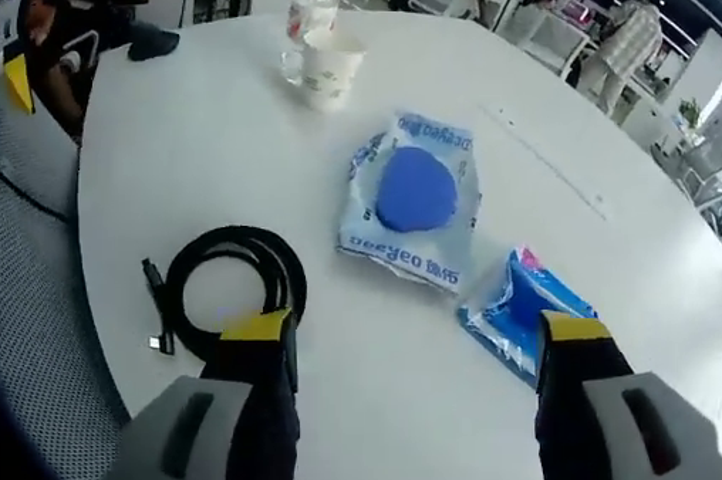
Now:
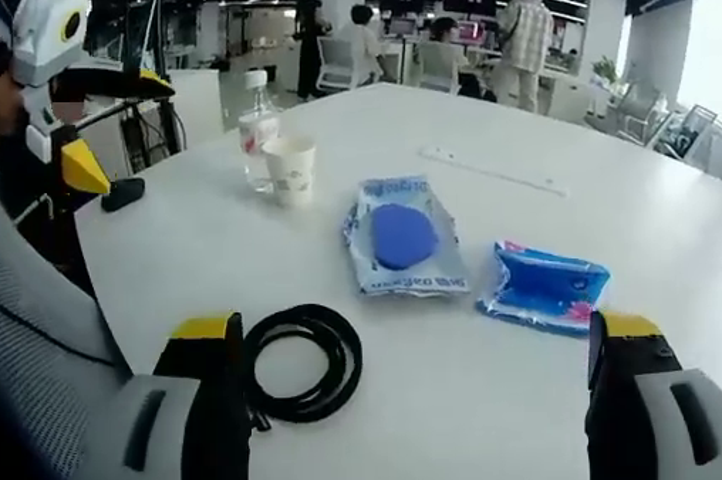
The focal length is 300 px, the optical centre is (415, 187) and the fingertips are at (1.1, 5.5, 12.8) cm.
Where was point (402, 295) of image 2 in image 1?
[379, 266]
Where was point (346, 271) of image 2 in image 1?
[334, 208]
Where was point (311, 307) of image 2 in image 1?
[271, 236]
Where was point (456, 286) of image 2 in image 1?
[447, 280]
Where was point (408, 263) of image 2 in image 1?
[408, 227]
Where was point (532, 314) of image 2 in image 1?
[514, 350]
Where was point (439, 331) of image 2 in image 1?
[406, 324]
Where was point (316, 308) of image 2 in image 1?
[275, 239]
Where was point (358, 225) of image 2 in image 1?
[374, 157]
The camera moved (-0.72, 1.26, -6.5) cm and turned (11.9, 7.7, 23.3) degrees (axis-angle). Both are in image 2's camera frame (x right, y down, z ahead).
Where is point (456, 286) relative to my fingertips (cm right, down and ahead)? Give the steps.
Same point in image 1: (447, 280)
Lens distortion: small
Corrected for the turn = (447, 280) rotated by (-11.9, -7.7, -23.3) degrees = (458, 336)
Shift in y = 336 − 286 = 50 px
Pixels from centre = 336 − 187 = 149 px
Depth = (focal length × move down − pixels from centre × move ahead) / shift = (300 × 1.26 − 149 × (-6.5)) / 50 = (378 − (-968.5)) / 50 = 1346.5 / 50 = 26.9 cm
Right of the camera ≈ 3.9 cm
Down from the camera ≈ 9.3 cm
Offset = (right, down, depth) − fingertips = (3.9, 9.3, 26.9) − (1.1, 5.5, 12.8) = (2.8, 3.8, 14.1) cm
Is that point where the fingertips would close? no
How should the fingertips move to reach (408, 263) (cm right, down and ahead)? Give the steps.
Same point in image 1: (408, 227)
Lens distortion: small
Corrected for the turn = (408, 227) rotated by (-11.9, -7.7, -23.3) degrees = (397, 300)
Shift in y = 300 − 263 = 37 px
Pixels from centre = 300 − 187 = 113 px
Depth = (focal length × move down − pixels from centre × move ahead) / shift = (300 × 1.26 − 113 × (-6.5)) / 37 = (378 − (-734.5)) / 37 = 1112.5 / 37 = 30.1 cm
Right of the camera ≈ -0.7 cm
Down from the camera ≈ 7.8 cm
Offset = (right, down, depth) − fingertips = (-0.7, 7.8, 30.1) − (1.1, 5.5, 12.8) = (-1.8, 2.3, 17.3) cm
Is that point where the fingertips would close? no
